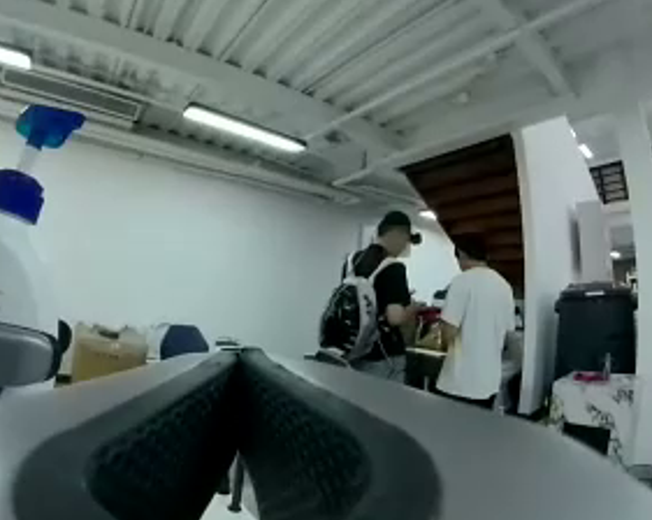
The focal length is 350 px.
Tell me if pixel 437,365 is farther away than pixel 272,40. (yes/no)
Yes
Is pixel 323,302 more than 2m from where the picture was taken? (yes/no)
Yes
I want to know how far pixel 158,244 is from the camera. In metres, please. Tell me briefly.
The distance between the lens and pixel 158,244 is 3.49m.
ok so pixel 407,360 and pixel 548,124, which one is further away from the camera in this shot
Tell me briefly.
Comparing how far pixel 407,360 and pixel 548,124 are from the camera, the farther is pixel 548,124.
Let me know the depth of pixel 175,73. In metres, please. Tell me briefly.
Pixel 175,73 sits 2.11m from the camera.
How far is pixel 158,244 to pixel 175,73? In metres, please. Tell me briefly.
The vector from pixel 158,244 to pixel 175,73 has a length of 1.98m.
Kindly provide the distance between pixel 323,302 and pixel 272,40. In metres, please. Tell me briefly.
The actual distance between pixel 323,302 and pixel 272,40 is close to 3.58m.
